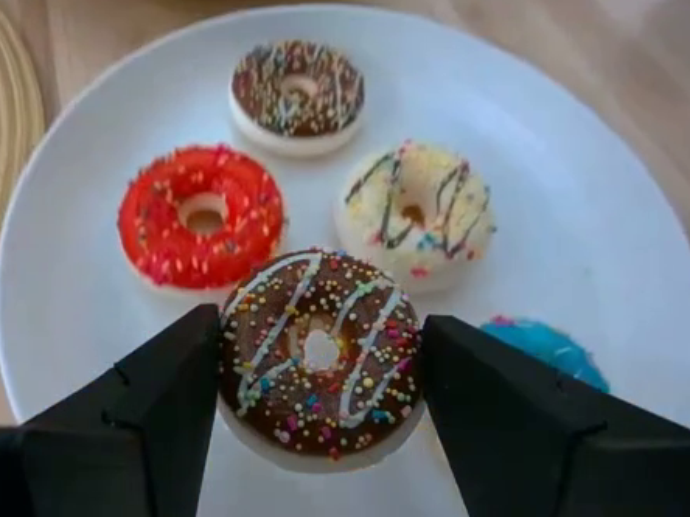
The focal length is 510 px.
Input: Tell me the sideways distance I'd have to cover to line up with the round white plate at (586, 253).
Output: 83 mm right
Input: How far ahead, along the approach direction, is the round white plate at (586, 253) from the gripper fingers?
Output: About 45 mm
